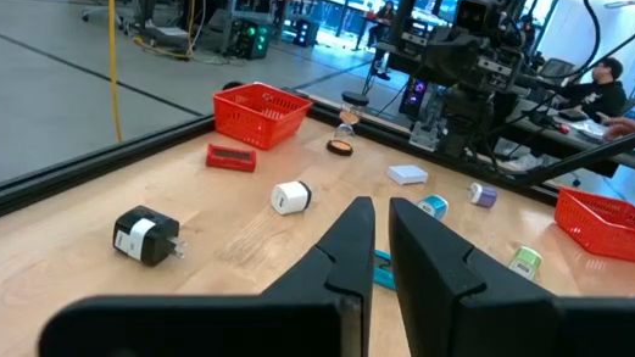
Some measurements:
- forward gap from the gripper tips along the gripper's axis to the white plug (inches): 11.5
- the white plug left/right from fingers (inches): 2.6 to the left
